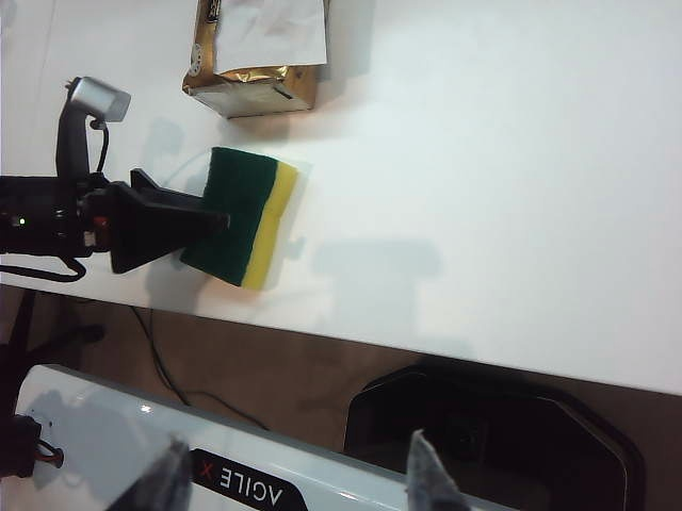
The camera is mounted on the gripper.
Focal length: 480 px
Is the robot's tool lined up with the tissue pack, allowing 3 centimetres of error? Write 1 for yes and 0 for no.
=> 0
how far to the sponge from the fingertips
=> 29.3 centimetres
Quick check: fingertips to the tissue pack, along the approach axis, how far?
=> 31.2 centimetres
